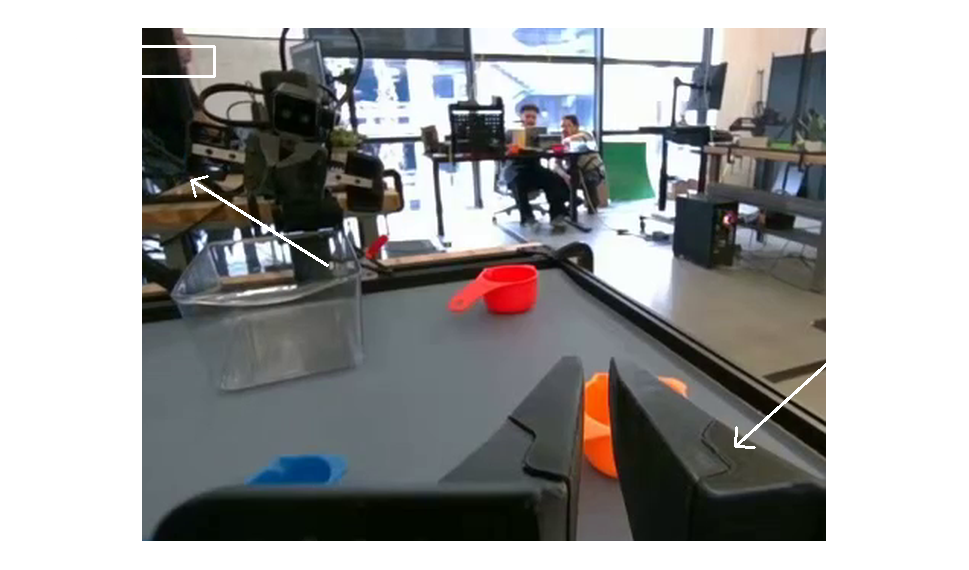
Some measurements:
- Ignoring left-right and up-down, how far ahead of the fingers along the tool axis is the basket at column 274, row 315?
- 324 millimetres.
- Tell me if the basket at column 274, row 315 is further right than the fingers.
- No.
